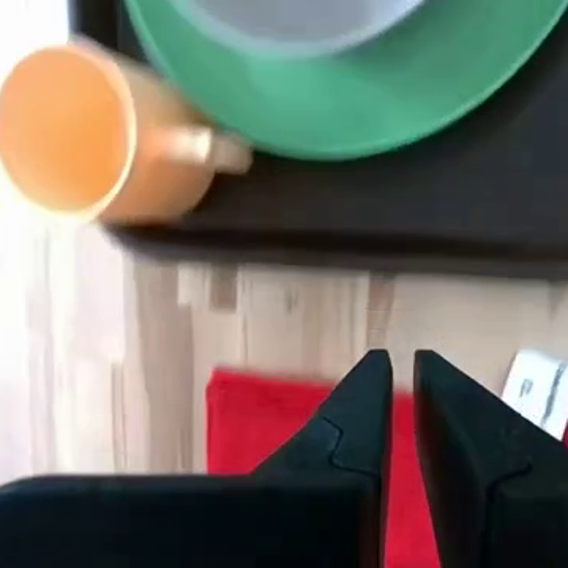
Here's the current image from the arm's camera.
what correction lines the end effector up with the cup seen at [78, 97]? horizontal and vertical
a. 16cm left, then 6cm up b. 16cm left, then 6cm down c. 16cm right, then 6cm up d. 16cm right, then 6cm down
a
Is the pointing axis of your fingers within 4.6cm of the white bowl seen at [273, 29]?
a. No b. Yes
a
